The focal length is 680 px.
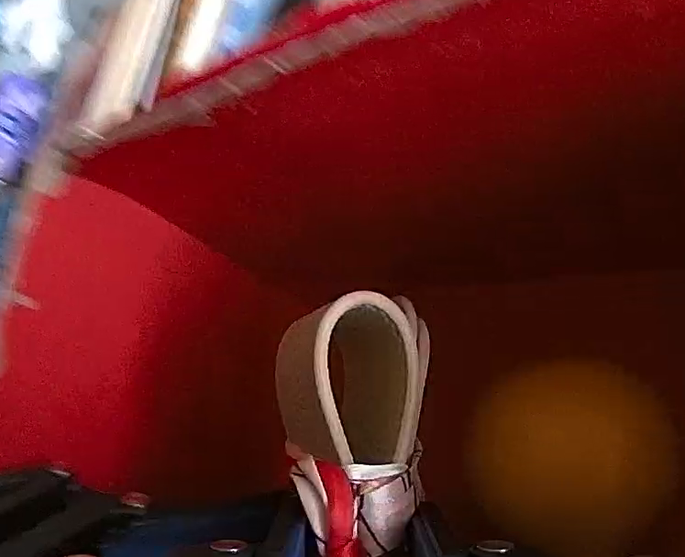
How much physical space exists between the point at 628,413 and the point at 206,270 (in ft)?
0.55

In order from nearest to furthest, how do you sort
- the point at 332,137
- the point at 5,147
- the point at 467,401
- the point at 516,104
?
the point at 516,104 → the point at 332,137 → the point at 467,401 → the point at 5,147

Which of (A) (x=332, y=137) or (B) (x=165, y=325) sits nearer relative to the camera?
(A) (x=332, y=137)

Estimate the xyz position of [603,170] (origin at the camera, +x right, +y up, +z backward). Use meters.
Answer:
(0.068, 0.029, -0.169)

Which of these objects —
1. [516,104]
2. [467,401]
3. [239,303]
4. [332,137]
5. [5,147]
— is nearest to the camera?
[516,104]

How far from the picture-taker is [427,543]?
0.11m

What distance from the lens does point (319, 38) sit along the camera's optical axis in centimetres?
14.8

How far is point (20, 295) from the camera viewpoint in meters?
0.20

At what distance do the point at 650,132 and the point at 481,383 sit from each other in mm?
117

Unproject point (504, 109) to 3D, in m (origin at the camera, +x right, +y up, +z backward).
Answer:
(0.038, 0.040, -0.156)

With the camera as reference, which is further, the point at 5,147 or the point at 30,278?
the point at 5,147

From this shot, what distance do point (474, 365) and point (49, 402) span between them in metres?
0.15

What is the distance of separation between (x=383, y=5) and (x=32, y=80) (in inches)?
26.93

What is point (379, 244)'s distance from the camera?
0.24 meters

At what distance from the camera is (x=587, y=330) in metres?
0.22

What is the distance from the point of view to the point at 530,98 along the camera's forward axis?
0.492 feet

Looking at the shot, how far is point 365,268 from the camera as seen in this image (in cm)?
26.2

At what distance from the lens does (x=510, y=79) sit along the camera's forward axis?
14.6 centimetres

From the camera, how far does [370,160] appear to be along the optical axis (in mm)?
189

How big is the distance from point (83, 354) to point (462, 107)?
0.14 m

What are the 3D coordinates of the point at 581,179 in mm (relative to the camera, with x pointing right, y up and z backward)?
(64, 27, -175)

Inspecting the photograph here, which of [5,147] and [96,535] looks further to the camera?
[5,147]

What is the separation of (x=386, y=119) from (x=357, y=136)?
1.2 cm
